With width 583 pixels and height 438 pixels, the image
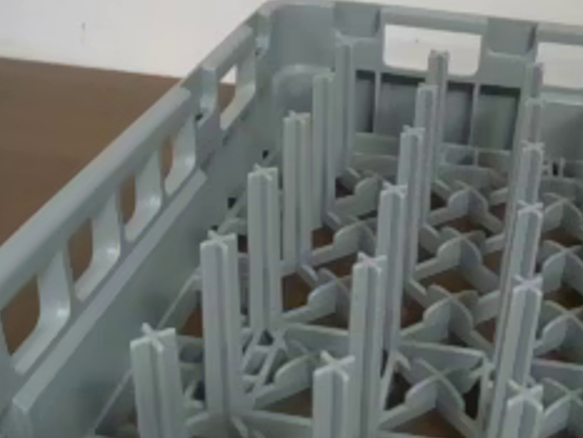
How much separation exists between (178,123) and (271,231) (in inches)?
2.60

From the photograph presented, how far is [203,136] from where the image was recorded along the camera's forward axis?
1.294 ft

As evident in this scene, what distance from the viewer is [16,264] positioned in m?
0.26

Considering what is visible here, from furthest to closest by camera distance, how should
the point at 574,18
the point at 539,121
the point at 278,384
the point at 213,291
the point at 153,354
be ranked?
1. the point at 574,18
2. the point at 539,121
3. the point at 278,384
4. the point at 213,291
5. the point at 153,354

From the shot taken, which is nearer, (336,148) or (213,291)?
(213,291)

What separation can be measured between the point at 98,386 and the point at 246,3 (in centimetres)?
37.3

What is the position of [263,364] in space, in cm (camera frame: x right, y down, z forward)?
(-1.0, 5.8, 33.1)

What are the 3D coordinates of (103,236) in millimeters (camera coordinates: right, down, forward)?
(-67, 6, 312)

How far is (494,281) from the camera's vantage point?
0.39m

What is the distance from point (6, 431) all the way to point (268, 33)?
0.30 metres

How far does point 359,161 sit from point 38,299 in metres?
0.25

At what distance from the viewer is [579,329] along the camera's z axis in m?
0.35

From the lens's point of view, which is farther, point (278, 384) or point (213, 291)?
point (278, 384)

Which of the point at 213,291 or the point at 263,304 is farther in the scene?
the point at 263,304

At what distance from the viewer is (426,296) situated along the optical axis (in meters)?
0.38

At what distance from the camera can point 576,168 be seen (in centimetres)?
49.0

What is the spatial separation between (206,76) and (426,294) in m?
0.15

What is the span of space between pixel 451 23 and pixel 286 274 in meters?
0.19

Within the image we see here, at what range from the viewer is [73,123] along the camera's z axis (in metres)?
0.58

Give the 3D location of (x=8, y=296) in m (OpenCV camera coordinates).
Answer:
(-0.081, 0.022, 0.250)

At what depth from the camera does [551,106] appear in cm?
48.5

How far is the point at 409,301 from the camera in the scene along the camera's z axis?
38.3 centimetres

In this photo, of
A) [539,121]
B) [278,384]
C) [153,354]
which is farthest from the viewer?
[539,121]
